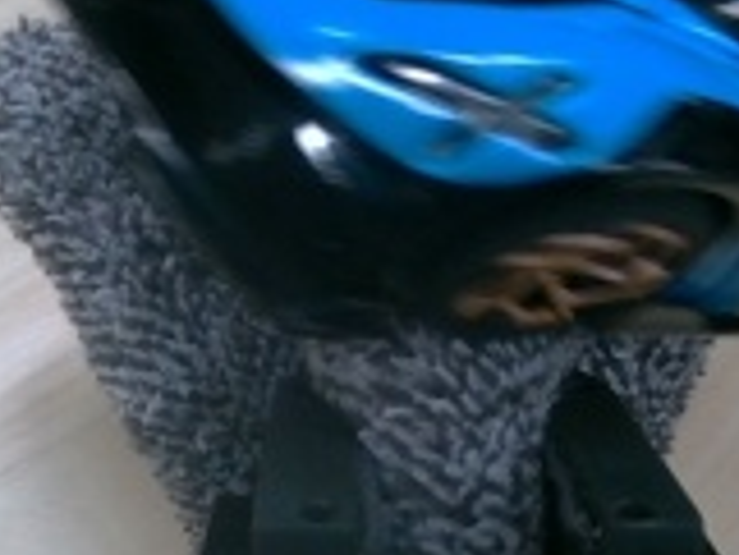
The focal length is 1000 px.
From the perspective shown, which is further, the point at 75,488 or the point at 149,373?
the point at 75,488

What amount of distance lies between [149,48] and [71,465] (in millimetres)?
106

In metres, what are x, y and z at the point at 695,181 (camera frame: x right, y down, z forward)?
(0.022, -0.006, 0.070)

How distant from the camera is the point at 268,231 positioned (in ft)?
0.235

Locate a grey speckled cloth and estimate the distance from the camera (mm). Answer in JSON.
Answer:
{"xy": [447, 520], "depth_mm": 83}

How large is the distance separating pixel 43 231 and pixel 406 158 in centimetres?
5.2

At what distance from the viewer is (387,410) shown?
0.086 metres

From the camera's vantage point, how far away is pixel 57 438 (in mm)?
161

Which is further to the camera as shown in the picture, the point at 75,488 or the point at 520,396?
the point at 75,488

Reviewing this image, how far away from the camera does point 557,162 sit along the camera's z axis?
0.222ft

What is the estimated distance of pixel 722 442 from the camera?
0.196 m

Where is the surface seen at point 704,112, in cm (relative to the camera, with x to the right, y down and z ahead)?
(2.3, -1.1, 7.0)

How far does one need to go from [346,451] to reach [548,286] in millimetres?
23

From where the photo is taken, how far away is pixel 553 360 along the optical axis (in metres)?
0.093

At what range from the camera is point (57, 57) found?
0.107 m

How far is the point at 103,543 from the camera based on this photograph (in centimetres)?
15.5

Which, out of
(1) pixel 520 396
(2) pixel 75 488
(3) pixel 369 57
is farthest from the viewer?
(2) pixel 75 488
